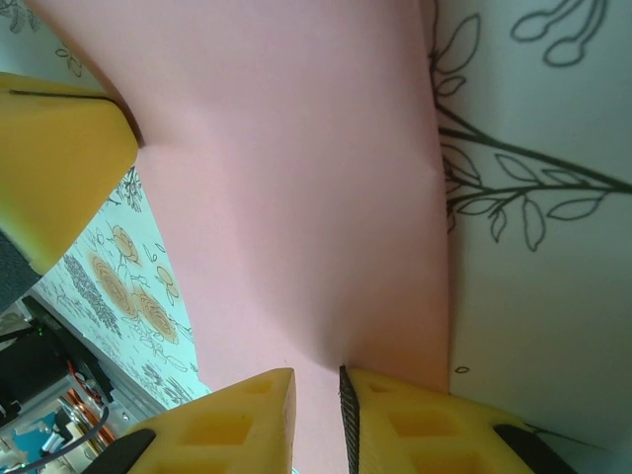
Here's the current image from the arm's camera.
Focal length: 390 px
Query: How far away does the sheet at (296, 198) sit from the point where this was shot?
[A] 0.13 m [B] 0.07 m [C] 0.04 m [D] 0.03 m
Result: [B] 0.07 m
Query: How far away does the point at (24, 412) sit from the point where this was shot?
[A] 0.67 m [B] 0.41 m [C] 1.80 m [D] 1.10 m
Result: [B] 0.41 m
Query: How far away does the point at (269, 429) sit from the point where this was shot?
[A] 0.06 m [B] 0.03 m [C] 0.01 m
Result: [A] 0.06 m
